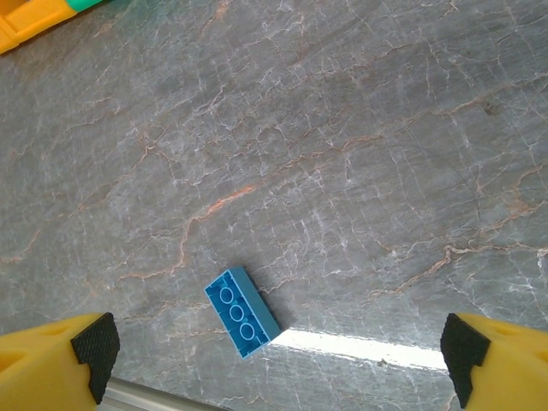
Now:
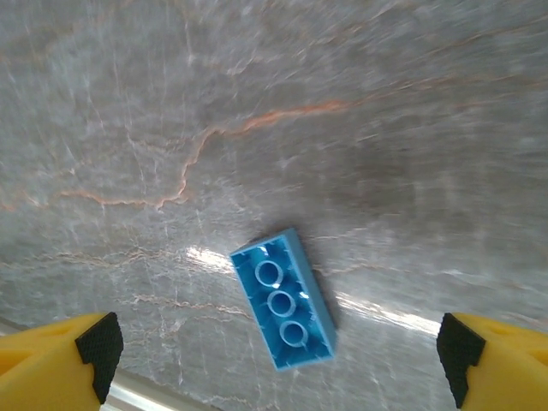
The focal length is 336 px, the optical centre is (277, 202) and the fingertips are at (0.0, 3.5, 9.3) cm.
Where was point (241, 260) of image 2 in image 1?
[211, 291]
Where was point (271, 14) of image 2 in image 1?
[208, 148]
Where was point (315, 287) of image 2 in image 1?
[260, 300]
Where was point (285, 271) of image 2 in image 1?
[234, 291]
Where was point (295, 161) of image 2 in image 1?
[236, 225]
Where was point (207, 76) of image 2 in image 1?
[184, 189]
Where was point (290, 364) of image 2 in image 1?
[249, 353]
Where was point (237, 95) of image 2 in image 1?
[200, 196]
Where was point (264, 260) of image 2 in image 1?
[222, 287]
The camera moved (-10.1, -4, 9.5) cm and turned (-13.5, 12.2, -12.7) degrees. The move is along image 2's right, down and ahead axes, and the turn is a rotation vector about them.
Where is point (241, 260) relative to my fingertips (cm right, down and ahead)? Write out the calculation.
In image 1: (211, 291)
Lens distortion: small
With the camera's turn undone = (211, 291) rotated by (13.5, -12.2, 12.7) degrees = (125, 188)
Disparity in x = 125 − 241 = -116 px
Pixels from centre = 125 − 277 = -152 px
Depth = (focal length × move right − pixels from centre × move ahead) / disparity = (336 × (-10.1) − (-152) × 9.5) / (-116) = (-3393.6 − (-1444)) / (-116) = -1949.6 / (-116) = 16.8 cm
Right of the camera = (x − centre x) × depth / focal length = (241 − 277) × 16.8 / 336 = -1.8 cm
Down from the camera = (y − centre y) × depth / focal length = (260 − 202) × 16.8 / 336 = 2.9 cm
Offset = (right, down, depth) − fingertips = (-1.8, 2.9, 16.8) − (0.0, 3.5, 9.3) = (-1.8, -0.6, 7.5) cm
Between the fingers? no
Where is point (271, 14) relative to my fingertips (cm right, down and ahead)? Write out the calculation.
In image 1: (208, 148)
Lens distortion: small
With the camera's turn undone = (208, 148) rotated by (13.5, -12.2, 12.7) degrees = (146, 30)
Disparity in x = 146 − 271 = -125 px
Pixels from centre = 146 − 277 = -131 px
Depth = (focal length × move right − pixels from centre × move ahead) / disparity = (336 × (-10.1) − (-131) × 9.5) / (-125) = (-3393.6 − (-1244.5)) / (-125) = -2149.1 / (-125) = 17.2 cm
Right of the camera ≈ -0.3 cm
Down from the camera ≈ -9.8 cm
Offset = (right, down, depth) − fingertips = (-0.3, -9.8, 17.2) − (0.0, 3.5, 9.3) = (-0.3, -13.3, 7.9) cm
Between the fingers? no
